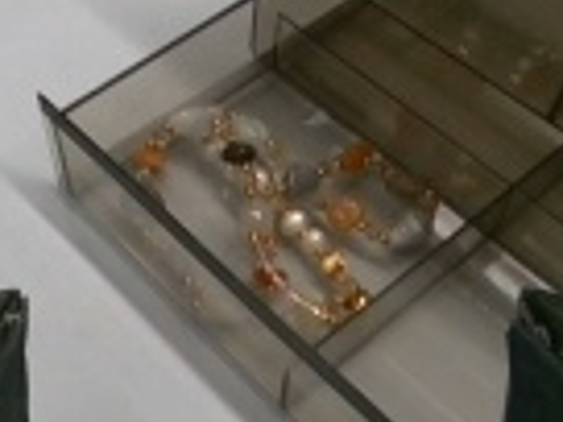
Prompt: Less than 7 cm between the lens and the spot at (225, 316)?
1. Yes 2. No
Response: 2

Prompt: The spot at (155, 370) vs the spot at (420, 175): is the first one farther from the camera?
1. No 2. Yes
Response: 1

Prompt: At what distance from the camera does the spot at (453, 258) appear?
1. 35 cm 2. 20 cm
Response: 2

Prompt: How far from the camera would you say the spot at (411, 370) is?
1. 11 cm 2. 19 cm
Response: 2

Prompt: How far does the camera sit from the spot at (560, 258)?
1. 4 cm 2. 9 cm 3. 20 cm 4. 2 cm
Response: 3

